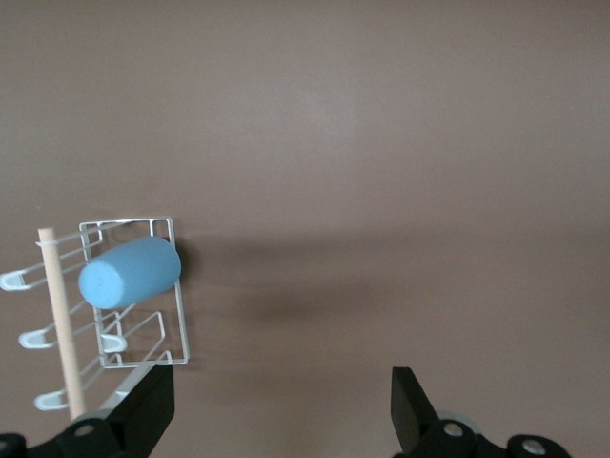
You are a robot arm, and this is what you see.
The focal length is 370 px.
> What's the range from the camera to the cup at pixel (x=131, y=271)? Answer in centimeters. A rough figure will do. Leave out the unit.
42
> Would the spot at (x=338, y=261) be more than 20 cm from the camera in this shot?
Yes.
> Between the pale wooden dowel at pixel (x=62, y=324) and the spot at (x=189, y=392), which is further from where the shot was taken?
spot at (x=189, y=392)
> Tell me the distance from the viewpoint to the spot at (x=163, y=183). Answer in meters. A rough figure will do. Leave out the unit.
0.53
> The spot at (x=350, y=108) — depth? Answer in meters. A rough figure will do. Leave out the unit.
0.52
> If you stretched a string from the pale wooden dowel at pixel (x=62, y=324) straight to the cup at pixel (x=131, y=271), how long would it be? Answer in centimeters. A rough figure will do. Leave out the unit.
9
